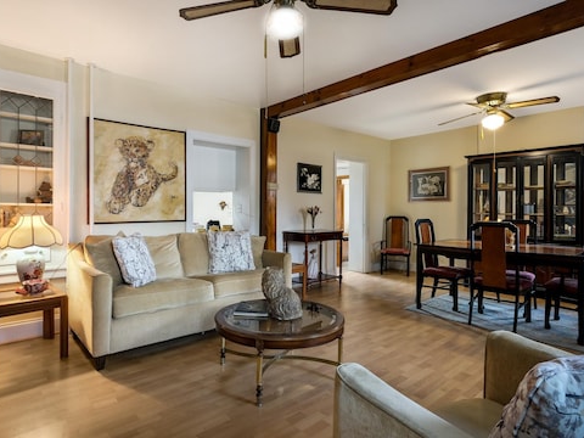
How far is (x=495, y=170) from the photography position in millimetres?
5497

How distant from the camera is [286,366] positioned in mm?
2635

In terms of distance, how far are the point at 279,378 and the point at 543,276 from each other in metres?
4.10

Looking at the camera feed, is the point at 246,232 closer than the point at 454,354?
No

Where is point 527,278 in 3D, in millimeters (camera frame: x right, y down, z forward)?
(2312, 584, 3780)

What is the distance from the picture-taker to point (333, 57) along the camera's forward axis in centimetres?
335

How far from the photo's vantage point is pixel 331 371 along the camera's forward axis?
2.61m

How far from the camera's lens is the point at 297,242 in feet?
17.8

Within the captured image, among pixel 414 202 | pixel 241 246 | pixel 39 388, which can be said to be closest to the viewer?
pixel 39 388

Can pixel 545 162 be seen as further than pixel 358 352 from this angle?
Yes

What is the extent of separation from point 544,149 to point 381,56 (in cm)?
311

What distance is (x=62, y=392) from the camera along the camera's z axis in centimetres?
216

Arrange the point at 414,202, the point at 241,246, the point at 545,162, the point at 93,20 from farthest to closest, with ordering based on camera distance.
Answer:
the point at 414,202 → the point at 545,162 → the point at 241,246 → the point at 93,20

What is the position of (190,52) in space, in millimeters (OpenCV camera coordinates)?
(-921, -1496, 3201)

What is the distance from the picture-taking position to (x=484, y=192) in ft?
18.5

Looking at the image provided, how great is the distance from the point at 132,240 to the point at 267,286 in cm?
143

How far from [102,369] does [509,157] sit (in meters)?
5.60

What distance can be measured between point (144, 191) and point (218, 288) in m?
1.46

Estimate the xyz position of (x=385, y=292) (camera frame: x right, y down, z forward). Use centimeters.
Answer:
(127, 102, 515)

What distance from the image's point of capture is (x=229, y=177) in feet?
16.9

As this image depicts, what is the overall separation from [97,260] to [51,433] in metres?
1.45

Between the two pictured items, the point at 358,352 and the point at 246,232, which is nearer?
the point at 358,352

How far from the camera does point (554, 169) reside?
5.01 meters
